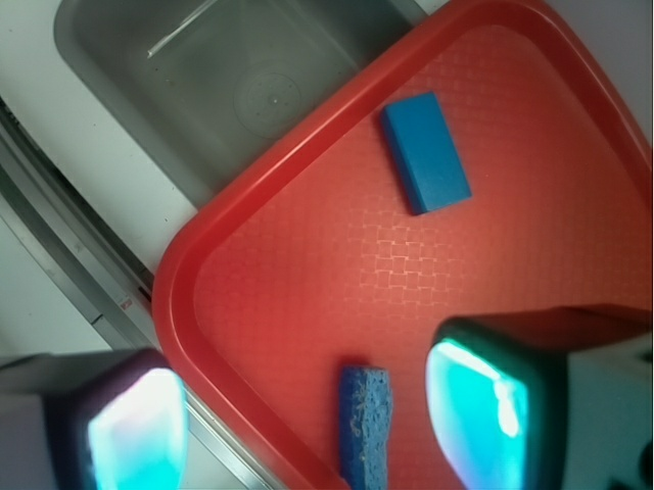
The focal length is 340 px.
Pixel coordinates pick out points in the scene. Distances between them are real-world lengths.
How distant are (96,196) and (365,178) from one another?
15.0 centimetres

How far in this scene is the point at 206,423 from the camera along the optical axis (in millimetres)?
183

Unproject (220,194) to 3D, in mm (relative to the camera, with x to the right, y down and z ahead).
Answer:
(-46, -28, 171)

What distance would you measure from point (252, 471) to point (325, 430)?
4.7 centimetres

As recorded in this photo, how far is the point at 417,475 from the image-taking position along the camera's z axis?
0.191m

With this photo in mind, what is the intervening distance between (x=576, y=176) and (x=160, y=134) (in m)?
0.249

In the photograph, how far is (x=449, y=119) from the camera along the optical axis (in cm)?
19.1

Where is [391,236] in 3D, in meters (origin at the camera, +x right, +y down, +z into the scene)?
(0.046, -0.008, 0.189)

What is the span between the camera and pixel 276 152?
0.564 ft

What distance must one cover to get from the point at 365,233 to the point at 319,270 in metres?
0.033

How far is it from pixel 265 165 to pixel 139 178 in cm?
7.3

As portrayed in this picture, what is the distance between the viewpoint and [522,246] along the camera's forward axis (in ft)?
0.637

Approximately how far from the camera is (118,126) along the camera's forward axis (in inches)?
7.19

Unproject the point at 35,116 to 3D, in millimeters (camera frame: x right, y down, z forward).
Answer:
(-159, -77, 179)

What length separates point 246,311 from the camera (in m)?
0.185

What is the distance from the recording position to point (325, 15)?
18.9 centimetres

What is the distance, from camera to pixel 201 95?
18.6cm

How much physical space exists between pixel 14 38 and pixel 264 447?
0.279m
